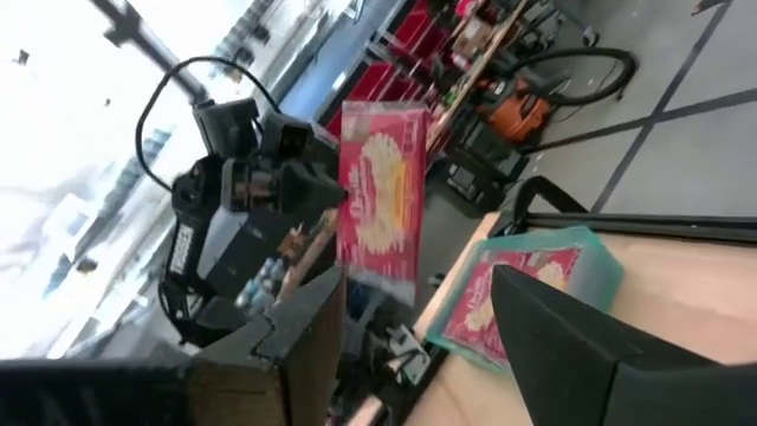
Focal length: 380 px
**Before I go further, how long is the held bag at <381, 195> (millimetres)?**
174 millimetres.

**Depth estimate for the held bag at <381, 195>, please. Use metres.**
0.361 metres.

